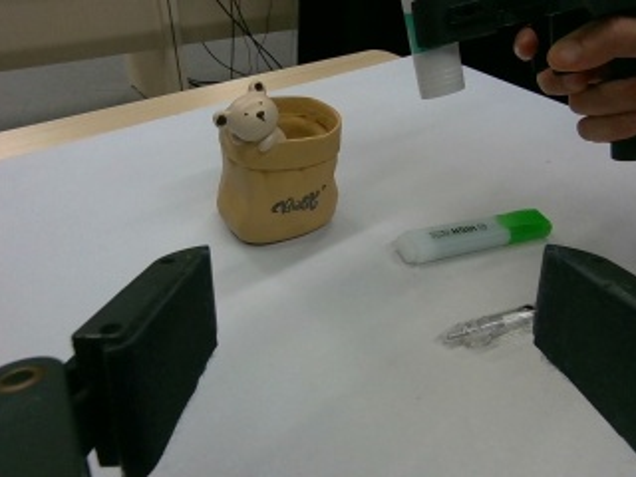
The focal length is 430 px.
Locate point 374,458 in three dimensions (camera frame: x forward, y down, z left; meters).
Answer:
(0.192, 0.099, -0.026)

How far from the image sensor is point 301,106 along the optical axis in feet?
0.992

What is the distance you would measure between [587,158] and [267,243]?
34.1 cm

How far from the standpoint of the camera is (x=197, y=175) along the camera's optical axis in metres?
0.358

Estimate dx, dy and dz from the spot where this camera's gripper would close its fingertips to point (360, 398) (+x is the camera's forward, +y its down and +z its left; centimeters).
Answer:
(10.1, 7.2, -0.6)

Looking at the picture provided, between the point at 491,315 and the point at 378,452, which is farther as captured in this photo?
the point at 491,315

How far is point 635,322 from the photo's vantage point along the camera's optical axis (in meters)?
0.069

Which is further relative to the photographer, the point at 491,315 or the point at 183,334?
the point at 491,315

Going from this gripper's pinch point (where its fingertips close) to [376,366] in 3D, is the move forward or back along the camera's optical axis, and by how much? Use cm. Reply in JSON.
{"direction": "forward", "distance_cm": 11.5}

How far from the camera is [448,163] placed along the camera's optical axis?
15.54 inches

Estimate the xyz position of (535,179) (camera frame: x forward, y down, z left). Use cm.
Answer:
(38.2, -5.3, -19.9)

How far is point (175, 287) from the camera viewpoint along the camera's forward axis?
7.9cm

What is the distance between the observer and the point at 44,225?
0.303m

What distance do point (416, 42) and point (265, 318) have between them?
0.175 metres

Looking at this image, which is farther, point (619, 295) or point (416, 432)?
point (416, 432)

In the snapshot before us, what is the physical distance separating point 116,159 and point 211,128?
0.308 ft

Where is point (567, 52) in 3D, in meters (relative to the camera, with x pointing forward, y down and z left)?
(0.200, -0.089, -0.120)

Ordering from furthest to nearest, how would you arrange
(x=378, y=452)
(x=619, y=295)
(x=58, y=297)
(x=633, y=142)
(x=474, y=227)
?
1. (x=474, y=227)
2. (x=58, y=297)
3. (x=633, y=142)
4. (x=378, y=452)
5. (x=619, y=295)

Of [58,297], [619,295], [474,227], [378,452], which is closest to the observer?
[619,295]

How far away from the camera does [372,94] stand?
0.510 meters

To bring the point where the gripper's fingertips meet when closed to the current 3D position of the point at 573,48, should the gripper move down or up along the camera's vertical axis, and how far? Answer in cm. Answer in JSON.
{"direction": "up", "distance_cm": 9.8}

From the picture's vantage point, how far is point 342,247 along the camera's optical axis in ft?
0.984

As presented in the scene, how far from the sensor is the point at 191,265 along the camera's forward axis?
0.086 metres

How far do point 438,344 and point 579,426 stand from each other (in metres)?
0.078

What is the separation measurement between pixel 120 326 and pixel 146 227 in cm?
25.6

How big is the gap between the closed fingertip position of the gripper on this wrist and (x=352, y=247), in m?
0.188

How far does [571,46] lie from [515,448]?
192 millimetres
